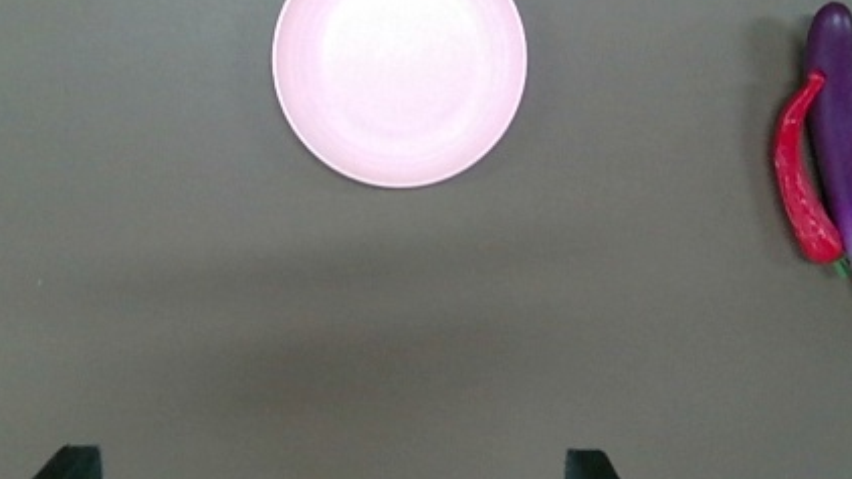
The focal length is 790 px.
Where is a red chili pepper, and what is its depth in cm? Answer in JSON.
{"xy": [816, 233], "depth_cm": 64.1}
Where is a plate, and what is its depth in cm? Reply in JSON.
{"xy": [400, 45], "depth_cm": 62.0}
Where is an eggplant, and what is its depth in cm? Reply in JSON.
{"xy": [838, 126], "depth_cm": 62.3}
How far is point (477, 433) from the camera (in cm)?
66.9
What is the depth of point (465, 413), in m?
0.666
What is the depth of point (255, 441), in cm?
65.8
